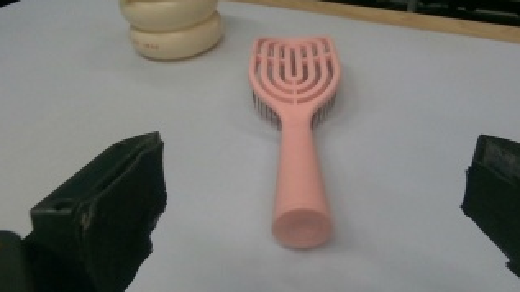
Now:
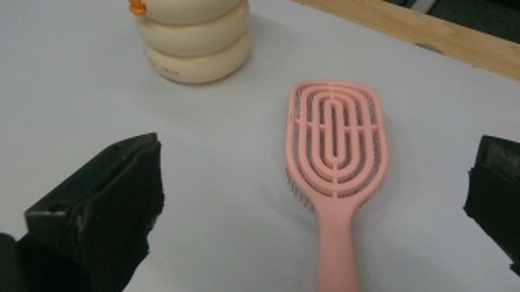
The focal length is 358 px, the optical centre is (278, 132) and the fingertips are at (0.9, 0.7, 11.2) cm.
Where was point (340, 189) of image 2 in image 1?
[299, 97]
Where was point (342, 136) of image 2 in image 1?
[299, 64]
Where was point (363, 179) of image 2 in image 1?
[319, 88]
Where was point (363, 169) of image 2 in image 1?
[319, 81]
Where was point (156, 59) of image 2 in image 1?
[138, 38]
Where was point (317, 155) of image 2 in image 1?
[278, 76]
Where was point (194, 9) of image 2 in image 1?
out of view
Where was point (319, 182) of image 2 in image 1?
[281, 94]
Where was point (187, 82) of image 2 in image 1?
[166, 59]
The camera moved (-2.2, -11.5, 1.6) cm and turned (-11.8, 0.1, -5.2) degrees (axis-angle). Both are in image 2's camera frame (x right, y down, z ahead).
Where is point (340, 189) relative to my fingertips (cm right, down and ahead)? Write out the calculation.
Match in image 1: (299, 97)
Lens distortion: small
Corrected for the turn = (299, 97) rotated by (11.8, -0.1, 5.2) degrees = (306, 22)
Shift in y = 22 - 189 = -167 px
Pixels from centre = 22 - 132 = -110 px
Depth = (focal length · move down - pixels from centre · move ahead) / shift = (358 · (-11.5) - (-110) · 1.6) / (-167) = (-4117 - (-176)) / (-167) = -3941 / (-167) = 23.6 cm
Right of the camera = (x - centre x) · depth / focal length = (340 - 278) · 23.6 / 358 = 4.1 cm
Down from the camera = (y - centre y) · depth / focal length = (189 - 132) · 23.6 / 358 = 3.8 cm
Offset = (right, down, depth) - fingertips = (4.1, 3.8, 23.6) - (0.9, 0.7, 11.2) = (3.2, 3.1, 12.4) cm
Would the fingertips close on that exact spot? no
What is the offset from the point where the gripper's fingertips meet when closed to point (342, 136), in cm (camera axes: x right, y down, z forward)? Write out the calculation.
Match in image 1: (299, 64)
Lens distortion: small
Corrected for the turn = (299, 64) rotated by (11.8, -0.1, 5.2) degrees = (310, -14)
Shift in y = -14 - 136 = -150 px
Pixels from centre = -14 - 132 = -146 px
Depth = (focal length · move down - pixels from centre · move ahead) / shift = (358 · (-11.5) - (-146) · 1.6) / (-150) = (-4117 - (-233.6)) / (-150) = -3883.4 / (-150) = 25.9 cm
Right of the camera = (x - centre x) · depth / focal length = (342 - 278) · 25.9 / 358 = 4.6 cm
Down from the camera = (y - centre y) · depth / focal length = (136 - 132) · 25.9 / 358 = 0.3 cm
Offset = (right, down, depth) - fingertips = (4.6, 0.3, 25.9) - (0.9, 0.7, 11.2) = (3.7, -0.4, 14.7) cm
Would the fingertips close on that exact spot? no
